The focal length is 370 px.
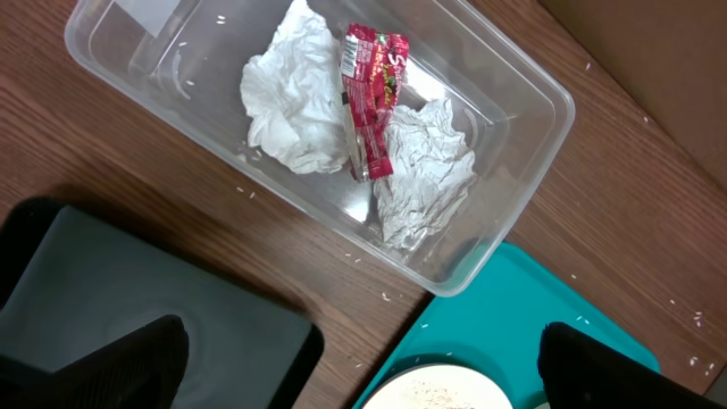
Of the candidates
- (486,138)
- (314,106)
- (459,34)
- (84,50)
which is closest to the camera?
(84,50)

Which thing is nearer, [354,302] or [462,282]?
[462,282]

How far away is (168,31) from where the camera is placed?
1.018ft

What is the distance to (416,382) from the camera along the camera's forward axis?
0.384m

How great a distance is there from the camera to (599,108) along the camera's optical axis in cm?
40.7

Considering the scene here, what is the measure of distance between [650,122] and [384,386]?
0.420 meters

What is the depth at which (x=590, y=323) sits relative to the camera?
0.423m

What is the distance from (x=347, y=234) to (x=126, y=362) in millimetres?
192

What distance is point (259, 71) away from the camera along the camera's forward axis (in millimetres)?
317

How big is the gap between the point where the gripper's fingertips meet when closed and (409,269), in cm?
17.5

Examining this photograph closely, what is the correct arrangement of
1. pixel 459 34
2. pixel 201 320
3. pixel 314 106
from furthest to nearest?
1. pixel 201 320
2. pixel 314 106
3. pixel 459 34

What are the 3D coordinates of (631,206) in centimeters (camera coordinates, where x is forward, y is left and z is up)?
(42.6, -31.0, 0.0)

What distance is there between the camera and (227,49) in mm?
329

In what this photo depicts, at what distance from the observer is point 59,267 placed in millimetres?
319

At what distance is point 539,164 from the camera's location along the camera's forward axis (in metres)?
0.287

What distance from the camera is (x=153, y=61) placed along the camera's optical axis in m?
0.315

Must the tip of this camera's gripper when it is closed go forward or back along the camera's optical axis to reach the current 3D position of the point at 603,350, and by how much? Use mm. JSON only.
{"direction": "back", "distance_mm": 20}

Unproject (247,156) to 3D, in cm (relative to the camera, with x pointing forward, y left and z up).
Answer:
(33.9, 10.8, 4.6)

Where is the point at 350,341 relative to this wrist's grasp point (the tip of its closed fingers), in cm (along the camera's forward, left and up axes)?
(28.2, 1.4, -10.5)

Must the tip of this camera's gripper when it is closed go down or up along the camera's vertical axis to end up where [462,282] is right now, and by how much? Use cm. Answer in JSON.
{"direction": "down", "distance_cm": 2.3}

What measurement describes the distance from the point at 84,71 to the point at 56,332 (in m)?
0.230

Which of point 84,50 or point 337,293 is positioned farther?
point 337,293

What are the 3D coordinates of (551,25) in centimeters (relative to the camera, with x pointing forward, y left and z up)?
(38.8, -19.8, 19.2)

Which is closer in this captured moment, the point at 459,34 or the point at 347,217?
the point at 459,34

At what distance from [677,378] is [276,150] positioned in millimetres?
558

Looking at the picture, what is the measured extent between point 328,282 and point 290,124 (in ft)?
0.516

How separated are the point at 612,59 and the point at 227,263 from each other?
1.465 ft
